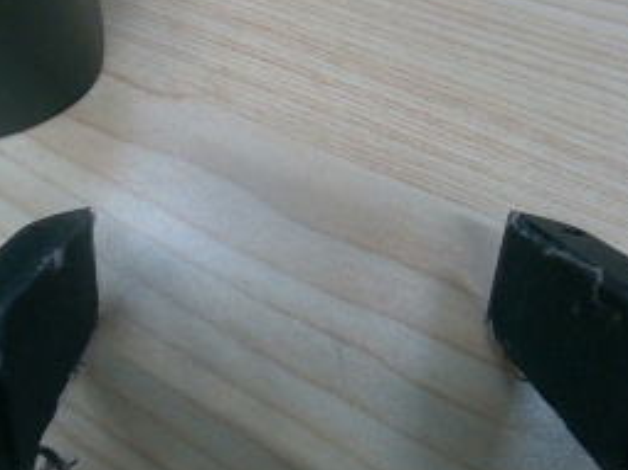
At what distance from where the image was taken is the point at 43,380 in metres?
0.067

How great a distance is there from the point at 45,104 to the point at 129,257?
0.141ft

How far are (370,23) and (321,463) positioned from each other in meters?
0.107

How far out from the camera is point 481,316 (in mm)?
108

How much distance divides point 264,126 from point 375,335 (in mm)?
53

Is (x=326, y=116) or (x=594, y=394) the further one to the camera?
(x=326, y=116)

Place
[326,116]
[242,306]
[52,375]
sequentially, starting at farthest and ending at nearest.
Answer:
[326,116], [242,306], [52,375]

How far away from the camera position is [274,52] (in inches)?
5.26

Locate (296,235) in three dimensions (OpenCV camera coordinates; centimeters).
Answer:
(-0.4, 0.0, 11.1)

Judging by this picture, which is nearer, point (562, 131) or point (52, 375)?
point (52, 375)

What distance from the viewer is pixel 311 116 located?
0.412 feet

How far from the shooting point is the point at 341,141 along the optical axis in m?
0.123

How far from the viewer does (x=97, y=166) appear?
11.3 centimetres

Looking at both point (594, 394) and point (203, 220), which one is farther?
point (203, 220)

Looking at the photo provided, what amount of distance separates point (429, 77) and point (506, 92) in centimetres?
1.8

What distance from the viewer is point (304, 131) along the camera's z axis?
0.123 m

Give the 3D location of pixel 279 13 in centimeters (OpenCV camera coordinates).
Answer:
(-0.9, -5.9, 14.0)

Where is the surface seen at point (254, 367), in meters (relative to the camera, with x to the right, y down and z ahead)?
(-0.011, 0.024, 0.098)

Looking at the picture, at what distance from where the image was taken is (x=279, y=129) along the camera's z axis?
12.3 cm

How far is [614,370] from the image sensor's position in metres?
0.071

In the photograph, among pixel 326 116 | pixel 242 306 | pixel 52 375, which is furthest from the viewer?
pixel 326 116

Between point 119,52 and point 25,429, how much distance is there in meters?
0.098

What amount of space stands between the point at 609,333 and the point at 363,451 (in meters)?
0.044
